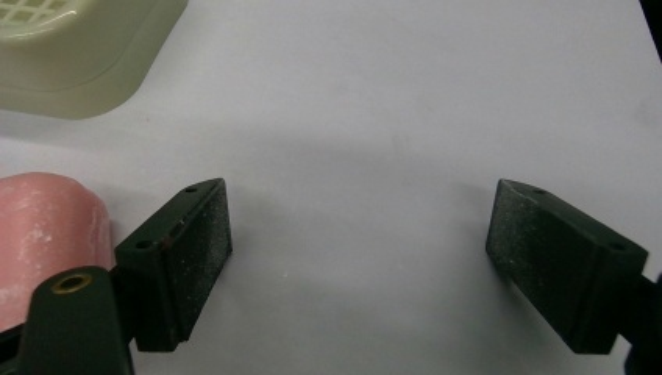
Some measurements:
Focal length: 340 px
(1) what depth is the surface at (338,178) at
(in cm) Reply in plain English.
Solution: From the lens, the surface at (338,178) is about 11.3 cm away.
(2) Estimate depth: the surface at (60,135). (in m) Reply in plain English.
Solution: In camera coordinates, the surface at (60,135) has a depth of 0.120 m.
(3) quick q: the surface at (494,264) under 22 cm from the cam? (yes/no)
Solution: Yes.
